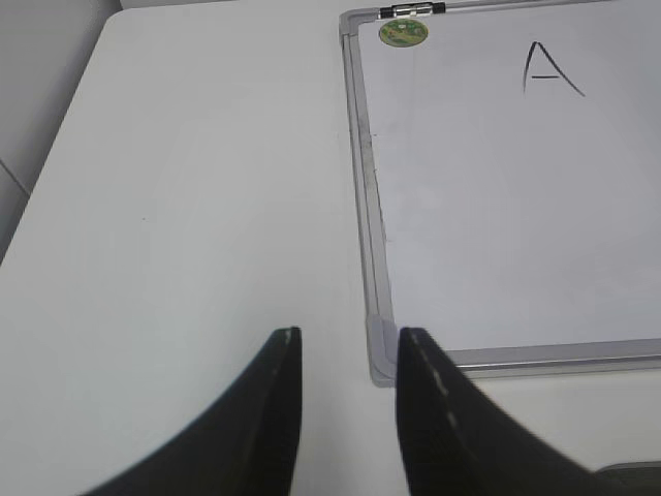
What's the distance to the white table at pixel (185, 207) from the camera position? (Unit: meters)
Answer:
About 0.454 m.
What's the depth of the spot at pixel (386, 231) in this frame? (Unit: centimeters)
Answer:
The depth is 41.8 cm.
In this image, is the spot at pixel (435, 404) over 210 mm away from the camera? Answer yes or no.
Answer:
no
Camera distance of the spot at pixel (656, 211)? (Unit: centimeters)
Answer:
41.1 cm or so.
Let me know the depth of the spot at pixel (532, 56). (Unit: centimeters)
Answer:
It's about 54.3 cm away.
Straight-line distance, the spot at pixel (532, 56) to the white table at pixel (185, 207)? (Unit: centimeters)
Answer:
That's roughly 39.1 cm.
